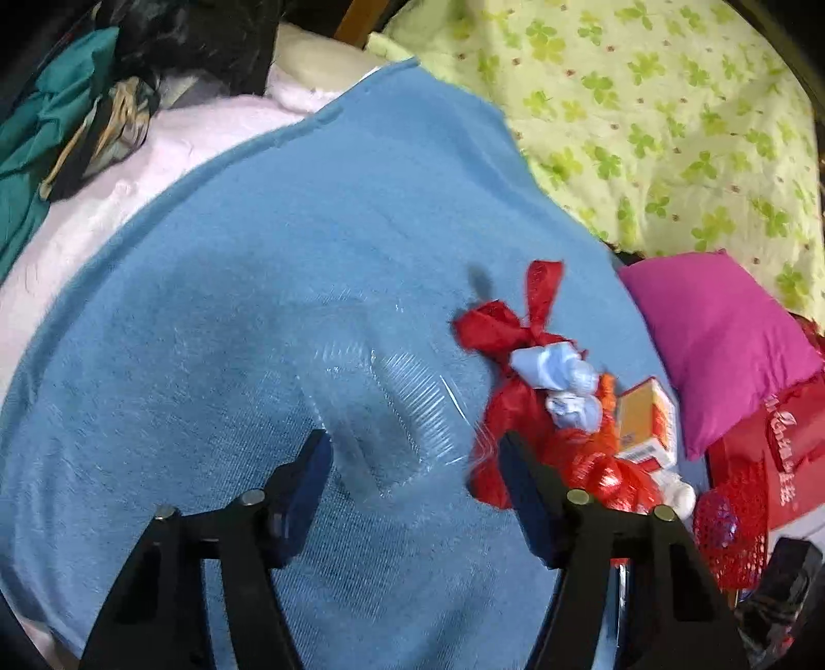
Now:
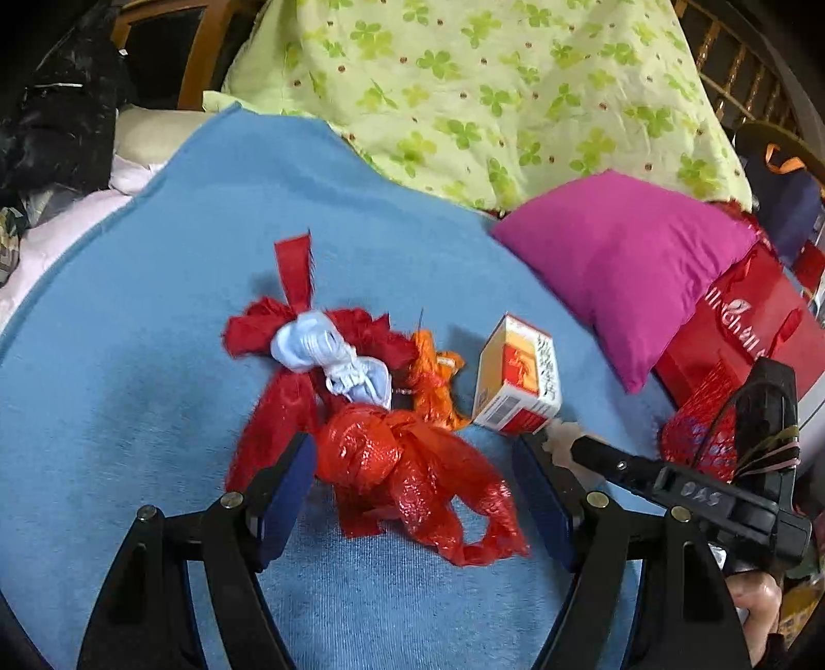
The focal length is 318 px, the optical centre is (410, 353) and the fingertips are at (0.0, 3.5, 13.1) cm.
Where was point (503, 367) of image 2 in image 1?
[652, 422]
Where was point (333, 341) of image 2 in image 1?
[593, 382]
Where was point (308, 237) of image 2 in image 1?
[560, 263]
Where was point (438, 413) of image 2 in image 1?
[614, 448]
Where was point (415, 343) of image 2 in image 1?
[602, 384]
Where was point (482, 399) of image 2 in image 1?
[628, 440]
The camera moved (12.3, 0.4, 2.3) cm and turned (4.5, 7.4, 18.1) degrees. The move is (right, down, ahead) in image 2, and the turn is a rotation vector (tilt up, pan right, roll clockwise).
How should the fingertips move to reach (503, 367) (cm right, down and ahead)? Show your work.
In image 1: (652, 422)
Lens distortion: too large to triangulate
Estimated depth: about 19.9 cm
Right of the camera: about 6.0 cm
Down from the camera: about 0.9 cm
Offset = (right, down, depth) - fingertips = (6.0, 0.9, 19.9) - (0.0, 3.5, 13.1) = (6.0, -2.6, 6.8) cm
Between the fingers? no
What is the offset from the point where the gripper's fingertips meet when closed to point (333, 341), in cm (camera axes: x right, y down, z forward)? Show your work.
In image 1: (593, 382)
Lens distortion: too large to triangulate
Estimated depth: about 16.9 cm
Right of the camera = (x - centre x) * depth / focal length = (333 - 410) * 16.9 / 318 = -4.1 cm
Down from the camera = (y - centre y) * depth / focal length = (341 - 353) * 16.9 / 318 = -0.6 cm
Offset = (right, down, depth) - fingertips = (-4.1, -0.6, 16.9) - (0.0, 3.5, 13.1) = (-4.1, -4.1, 3.8) cm
Between the fingers? no
